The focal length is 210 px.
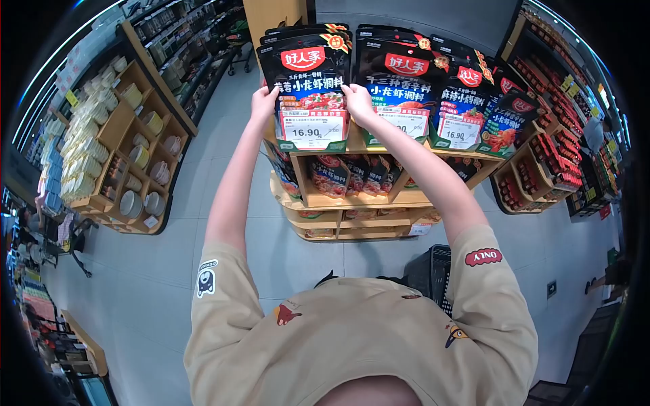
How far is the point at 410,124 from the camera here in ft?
1.46

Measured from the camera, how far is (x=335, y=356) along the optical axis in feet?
0.56

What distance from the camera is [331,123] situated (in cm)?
43.3

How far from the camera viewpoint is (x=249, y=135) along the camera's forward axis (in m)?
0.35

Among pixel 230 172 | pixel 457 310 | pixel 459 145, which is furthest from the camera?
pixel 459 145

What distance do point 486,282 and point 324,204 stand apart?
0.72m

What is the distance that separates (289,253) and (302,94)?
3.940 feet

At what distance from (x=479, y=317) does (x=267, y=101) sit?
1.645 ft

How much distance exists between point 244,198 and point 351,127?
0.34 m

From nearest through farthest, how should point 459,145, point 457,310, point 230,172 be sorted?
1. point 457,310
2. point 230,172
3. point 459,145

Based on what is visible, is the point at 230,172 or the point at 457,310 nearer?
the point at 457,310

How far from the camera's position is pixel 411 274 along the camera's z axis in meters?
1.47

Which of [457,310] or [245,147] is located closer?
[457,310]

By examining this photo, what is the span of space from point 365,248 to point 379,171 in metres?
0.87

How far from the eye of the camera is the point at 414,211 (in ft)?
3.72

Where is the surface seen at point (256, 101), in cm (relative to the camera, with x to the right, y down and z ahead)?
(-13.6, -22.9, 37.5)

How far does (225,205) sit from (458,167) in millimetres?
831

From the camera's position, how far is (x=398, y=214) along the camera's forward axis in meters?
1.15

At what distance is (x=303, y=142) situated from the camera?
0.48 m

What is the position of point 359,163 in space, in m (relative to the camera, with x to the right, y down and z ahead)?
(0.128, -0.163, 0.693)

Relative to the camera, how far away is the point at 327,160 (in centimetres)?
66.7

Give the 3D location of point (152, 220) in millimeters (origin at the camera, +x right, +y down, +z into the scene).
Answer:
(-1605, 92, 1479)
